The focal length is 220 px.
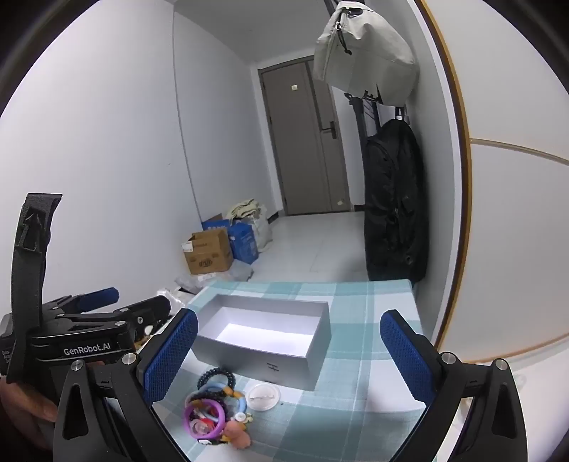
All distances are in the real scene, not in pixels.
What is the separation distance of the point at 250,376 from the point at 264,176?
244.9 cm

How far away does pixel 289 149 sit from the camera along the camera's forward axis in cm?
245.4

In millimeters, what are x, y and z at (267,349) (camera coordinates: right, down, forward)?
(-33, 147, 289)

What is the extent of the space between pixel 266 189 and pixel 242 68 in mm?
1563

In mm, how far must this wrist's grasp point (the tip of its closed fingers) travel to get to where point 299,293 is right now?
296

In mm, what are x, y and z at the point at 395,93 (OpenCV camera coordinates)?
(238, -346, 363)

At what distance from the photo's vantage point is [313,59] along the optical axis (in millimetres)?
1865

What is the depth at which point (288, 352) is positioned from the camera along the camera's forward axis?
277mm

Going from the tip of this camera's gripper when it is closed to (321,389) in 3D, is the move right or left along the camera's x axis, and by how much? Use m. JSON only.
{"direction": "right", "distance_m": 0.034}

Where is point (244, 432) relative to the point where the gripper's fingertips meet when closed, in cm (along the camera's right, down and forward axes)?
(-4.8, 15.1, 2.9)

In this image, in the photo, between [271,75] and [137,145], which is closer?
[137,145]

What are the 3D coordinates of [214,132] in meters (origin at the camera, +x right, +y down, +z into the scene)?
(-0.628, -0.951, 1.581)

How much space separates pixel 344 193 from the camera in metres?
2.467

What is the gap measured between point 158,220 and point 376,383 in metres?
1.305

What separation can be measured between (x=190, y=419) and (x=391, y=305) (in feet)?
1.079

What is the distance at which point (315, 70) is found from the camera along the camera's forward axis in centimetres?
36.7

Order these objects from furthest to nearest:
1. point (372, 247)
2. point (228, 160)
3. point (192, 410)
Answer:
point (228, 160), point (372, 247), point (192, 410)

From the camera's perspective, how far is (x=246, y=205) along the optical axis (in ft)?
5.290

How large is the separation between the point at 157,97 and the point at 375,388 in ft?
5.431

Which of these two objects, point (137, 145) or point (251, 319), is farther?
point (137, 145)

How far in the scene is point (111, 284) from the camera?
807mm

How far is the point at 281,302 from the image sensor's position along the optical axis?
0.299m

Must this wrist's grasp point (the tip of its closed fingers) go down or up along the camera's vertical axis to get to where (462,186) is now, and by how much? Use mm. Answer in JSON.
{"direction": "up", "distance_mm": 136}

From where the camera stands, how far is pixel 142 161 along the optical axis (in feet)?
3.197

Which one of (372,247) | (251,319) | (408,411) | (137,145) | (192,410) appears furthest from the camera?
(137,145)

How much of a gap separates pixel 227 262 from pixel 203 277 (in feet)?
0.567
